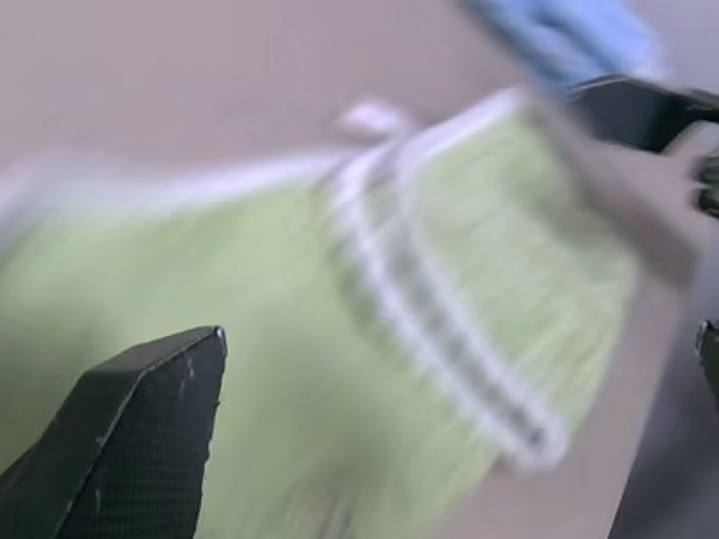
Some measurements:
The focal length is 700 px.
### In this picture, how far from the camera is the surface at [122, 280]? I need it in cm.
17.2 centimetres.

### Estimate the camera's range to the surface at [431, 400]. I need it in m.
0.215 metres.

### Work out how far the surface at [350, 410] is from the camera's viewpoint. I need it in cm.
19.1 centimetres.

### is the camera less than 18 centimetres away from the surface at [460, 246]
No.

